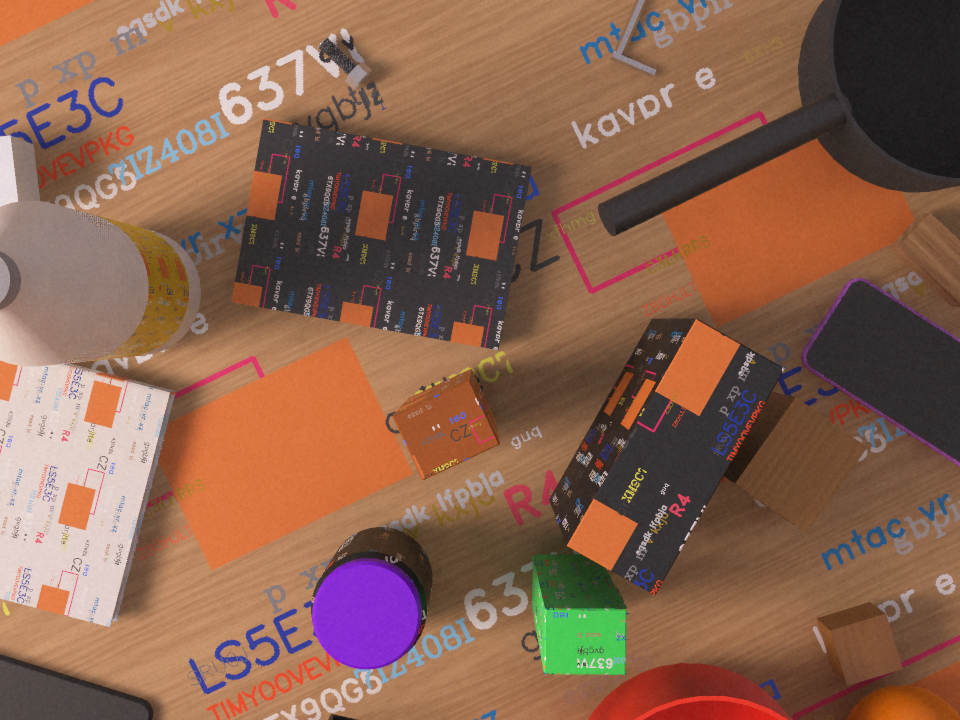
Query: The box near [660, 447] is how far from the book near [381, 234]?
1. 27.6 cm 2. 13.4 cm 3. 6.5 cm
Result: 1. 27.6 cm
Query: In the actual world, the block near [793, 460] is how far from the point at [50, 591]?
1. 5.8 cm 2. 11.9 cm 3. 24.6 cm 4. 50.7 cm
Result: 4. 50.7 cm
Query: How much is the distance from the point at [913, 104] to the point at [599, 426]?
1. 31.4 cm 2. 53.6 cm
Result: 1. 31.4 cm
Query: The block near [793, 460] — depth?
1. 89.4 cm 2. 45.6 cm
Result: 1. 89.4 cm
Query: Can you estimate how far the point at [367, 446] is from the point at [723, 130]?
1. 21.2 cm 2. 80.3 cm 3. 33.0 cm 4. 51.5 cm
Result: 3. 33.0 cm
Query: Which is further off, the book near [381, 234] or the point at [726, 429]?
1. the point at [726, 429] 2. the book near [381, 234]
Result: 2. the book near [381, 234]
Query: Would you say the box near [660, 447] is behind the point at [599, 426], depth-wise, from the camera's view?
1. Yes 2. No
Result: 2. No
Query: Find the depth of the point at [50, 591].
1. 96.4 cm 2. 239.7 cm 3. 152.0 cm 4. 61.1 cm
Result: 1. 96.4 cm
